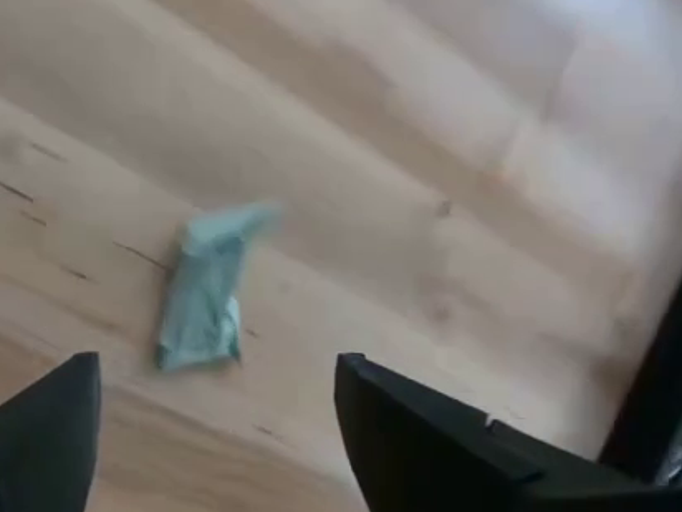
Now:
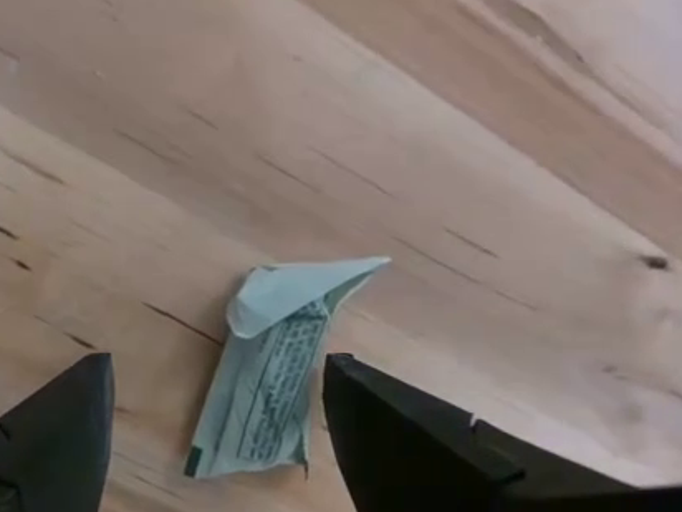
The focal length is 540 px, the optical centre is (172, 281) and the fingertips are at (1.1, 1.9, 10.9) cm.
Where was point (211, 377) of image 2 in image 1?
[168, 295]
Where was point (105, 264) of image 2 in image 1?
[93, 218]
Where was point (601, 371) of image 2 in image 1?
[420, 284]
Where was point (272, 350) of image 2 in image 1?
[211, 274]
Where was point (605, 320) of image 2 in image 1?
[418, 249]
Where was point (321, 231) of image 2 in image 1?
[230, 187]
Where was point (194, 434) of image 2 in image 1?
[159, 338]
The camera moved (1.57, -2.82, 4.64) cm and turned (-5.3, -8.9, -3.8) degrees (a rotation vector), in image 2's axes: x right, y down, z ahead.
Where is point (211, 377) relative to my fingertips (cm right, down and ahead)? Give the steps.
Match in image 1: (168, 295)
Lens distortion: small
Without the rotation = (168, 295) rotated by (5.3, 8.9, 3.8) degrees = (253, 247)
Disparity in y = 247 − 377 = -130 px
Pixels from centre = 247 − 281 = -34 px
Depth = (focal length × move down − pixels from centre × move ahead) ÷ disparity = (540 × (-2.82) − (-34) × 4.64) ÷ (-130) = (-1522.8 − (-157.76)) ÷ (-130) = -1365.04 ÷ (-130) = 10.5 cm
Right of the camera = (x − centre x) × depth ÷ focal length = (211 − 172) × 10.5 ÷ 540 = 0.8 cm
Down from the camera = (y − centre y) × depth ÷ focal length = (377 − 281) × 10.5 ÷ 540 = 1.9 cm
From the fingertips = (right, down, depth) − fingertips = (0.8, 1.9, 10.5) − (1.1, 1.9, 10.9) = (-0.3, 0.0, -0.4) cm
If I closed now, would that point be between the fingertips? yes
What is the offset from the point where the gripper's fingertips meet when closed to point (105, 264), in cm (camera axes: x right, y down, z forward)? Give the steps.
Match in image 1: (93, 218)
Lens distortion: small
Without the rotation = (93, 218) rotated by (5.3, 8.9, 3.8) degrees = (183, 165)
Disparity in y = 165 − 264 = -99 px
Pixels from centre = 165 − 281 = -116 px
Depth = (focal length × move down − pixels from centre × move ahead) ÷ disparity = (540 × (-2.82) − (-116) × 4.64) ÷ (-99) = (-1522.8 − (-538.24)) ÷ (-99) = -984.56 ÷ (-99) = 9.9 cm
Right of the camera = (x − centre x) × depth ÷ focal length = (105 − 172) × 9.9 ÷ 540 = -1.2 cm
Down from the camera = (y − centre y) × depth ÷ focal length = (264 − 281) × 9.9 ÷ 540 = -0.3 cm
From the fingertips = (right, down, depth) − fingertips = (-1.2, -0.3, 9.9) − (1.1, 1.9, 10.9) = (-2.3, -2.2, -1.0) cm
If I closed now, would that point be between the fingertips? no
